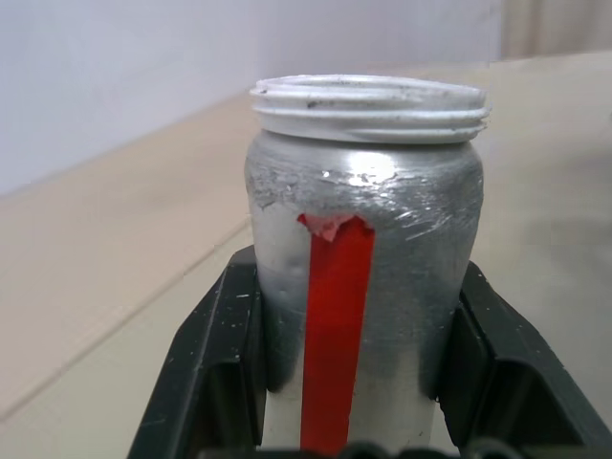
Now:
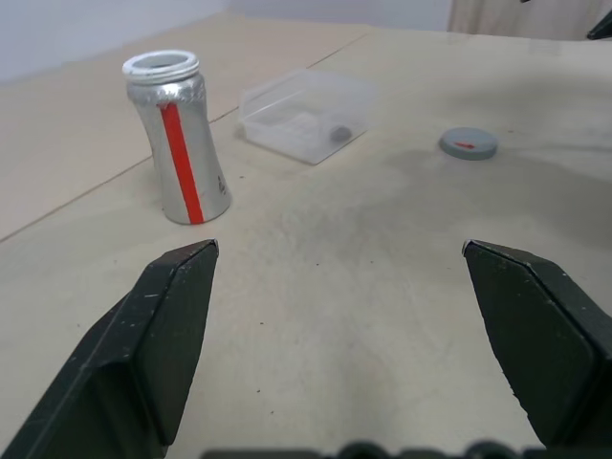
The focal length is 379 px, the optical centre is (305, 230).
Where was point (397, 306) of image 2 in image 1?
out of view
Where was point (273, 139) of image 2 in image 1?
hidden
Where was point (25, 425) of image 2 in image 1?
on the gripper
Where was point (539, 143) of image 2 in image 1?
out of view
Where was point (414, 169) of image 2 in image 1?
[586, 300]
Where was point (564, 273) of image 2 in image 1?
on the gripper
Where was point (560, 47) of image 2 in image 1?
out of view
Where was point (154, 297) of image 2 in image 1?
on the gripper
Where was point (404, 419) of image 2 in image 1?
out of view
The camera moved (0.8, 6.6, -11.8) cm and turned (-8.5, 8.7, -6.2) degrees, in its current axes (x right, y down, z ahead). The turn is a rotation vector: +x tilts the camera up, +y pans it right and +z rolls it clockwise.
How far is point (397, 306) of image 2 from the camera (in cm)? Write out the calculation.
In image 1: out of view, so can't triangulate
Depth: about 20.2 cm
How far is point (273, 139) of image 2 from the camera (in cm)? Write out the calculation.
In image 1: hidden, so can't triangulate
Depth: about 33.9 cm
